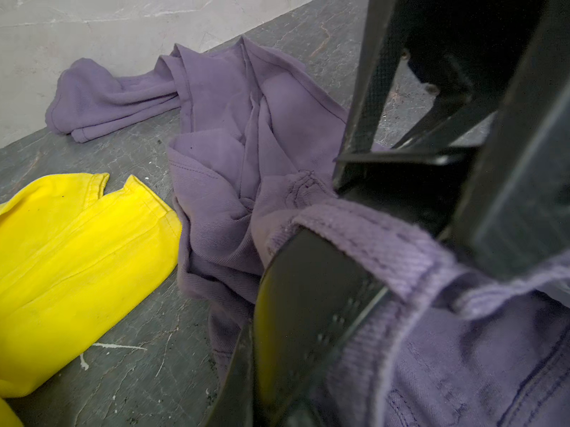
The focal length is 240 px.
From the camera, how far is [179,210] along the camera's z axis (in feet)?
0.83

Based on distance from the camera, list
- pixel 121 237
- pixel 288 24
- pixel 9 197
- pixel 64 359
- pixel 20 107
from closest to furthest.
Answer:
pixel 64 359 < pixel 121 237 < pixel 9 197 < pixel 20 107 < pixel 288 24

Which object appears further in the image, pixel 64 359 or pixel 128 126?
pixel 128 126

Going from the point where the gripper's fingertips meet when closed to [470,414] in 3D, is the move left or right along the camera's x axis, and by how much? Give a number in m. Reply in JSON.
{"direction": "right", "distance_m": 0.129}

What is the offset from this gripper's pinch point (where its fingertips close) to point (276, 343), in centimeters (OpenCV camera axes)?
(0.6, -1.1, -2.6)

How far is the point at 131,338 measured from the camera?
0.720 ft

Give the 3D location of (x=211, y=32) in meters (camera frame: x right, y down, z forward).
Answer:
(-0.152, -0.350, 0.466)

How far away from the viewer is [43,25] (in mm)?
313

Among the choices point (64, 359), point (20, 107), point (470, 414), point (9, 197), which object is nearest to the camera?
point (470, 414)

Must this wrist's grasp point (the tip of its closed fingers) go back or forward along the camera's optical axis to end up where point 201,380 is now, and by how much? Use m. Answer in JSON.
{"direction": "forward", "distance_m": 0.108}

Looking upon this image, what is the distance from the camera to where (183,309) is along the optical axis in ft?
0.76

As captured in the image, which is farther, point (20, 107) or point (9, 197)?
point (20, 107)

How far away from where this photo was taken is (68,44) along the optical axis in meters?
0.34

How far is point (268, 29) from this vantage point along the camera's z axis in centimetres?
50.3

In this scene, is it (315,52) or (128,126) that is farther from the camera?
(315,52)

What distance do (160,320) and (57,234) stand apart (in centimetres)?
17.5

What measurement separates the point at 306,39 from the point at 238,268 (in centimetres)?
46.6

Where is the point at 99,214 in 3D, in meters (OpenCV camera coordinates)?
(-0.231, 0.001, 0.277)

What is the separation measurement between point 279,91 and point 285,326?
331mm

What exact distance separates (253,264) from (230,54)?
38.1 centimetres

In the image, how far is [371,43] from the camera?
0.09 m

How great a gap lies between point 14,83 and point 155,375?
46.3cm

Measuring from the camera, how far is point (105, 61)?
0.38 metres

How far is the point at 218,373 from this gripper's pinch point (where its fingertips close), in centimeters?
14.3

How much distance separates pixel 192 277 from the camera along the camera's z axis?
20.9 cm

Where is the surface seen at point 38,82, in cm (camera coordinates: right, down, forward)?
(-40.2, -20.0, 34.5)

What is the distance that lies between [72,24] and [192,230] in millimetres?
396
